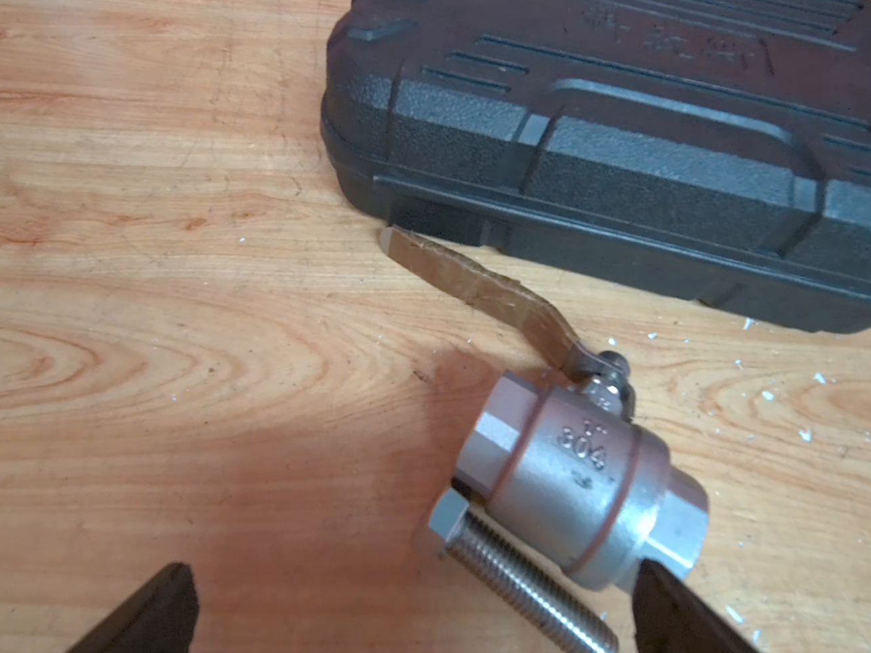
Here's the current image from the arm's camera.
Operator: A stop to keep the valve from being shoved away by the gripper should go on which side of the valve, right or left, in the camera's view?
Robot: Right.
Operator: Swinging the camera to the right, is the case at pixel (663,136) lost from view later or earlier than the middle of the current shot?
Robot: Later.
Operator: With y measured upward from the image's bottom edge, which of the threaded bolt at pixel (523,588) or the valve comes first when sorting by y ascending?
Robot: The threaded bolt.
